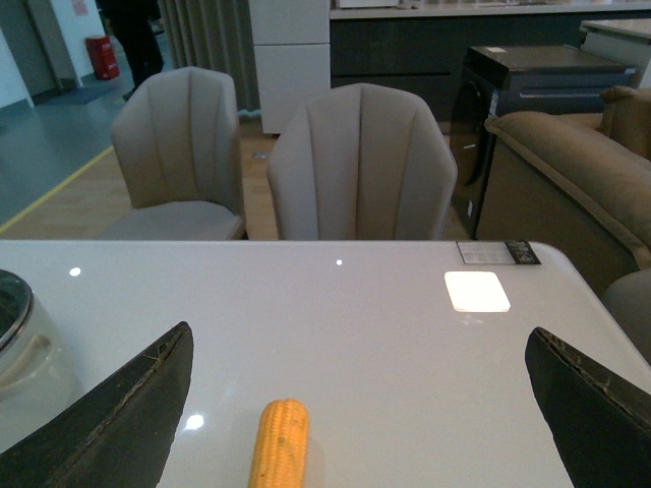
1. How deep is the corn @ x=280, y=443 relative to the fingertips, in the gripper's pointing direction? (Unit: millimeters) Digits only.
156
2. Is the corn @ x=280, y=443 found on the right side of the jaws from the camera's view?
Nope.
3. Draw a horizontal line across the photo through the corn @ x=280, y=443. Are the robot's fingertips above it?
Yep.
